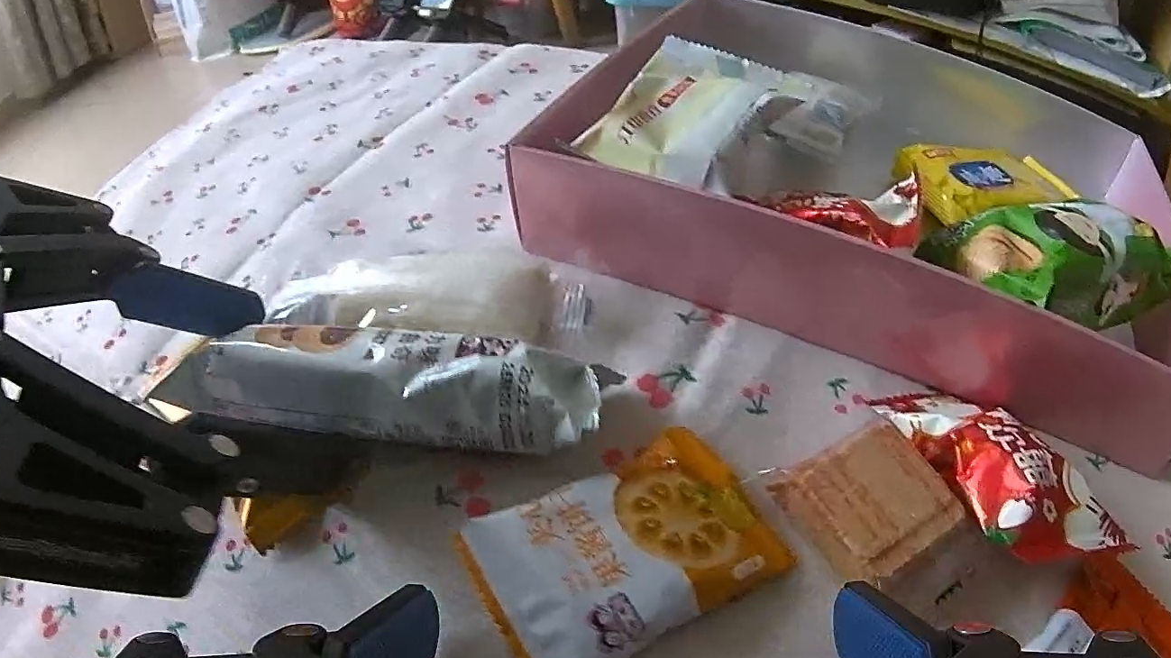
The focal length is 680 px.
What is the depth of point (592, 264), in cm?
23.2
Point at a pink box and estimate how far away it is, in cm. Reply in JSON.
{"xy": [923, 323], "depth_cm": 19.0}
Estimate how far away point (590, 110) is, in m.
0.241
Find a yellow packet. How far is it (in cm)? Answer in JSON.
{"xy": [963, 184], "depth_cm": 24.0}
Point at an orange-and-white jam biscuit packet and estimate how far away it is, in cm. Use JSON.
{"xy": [598, 566], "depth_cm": 15.6}
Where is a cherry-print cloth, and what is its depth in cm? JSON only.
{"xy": [352, 151], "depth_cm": 29.8}
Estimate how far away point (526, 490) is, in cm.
18.2
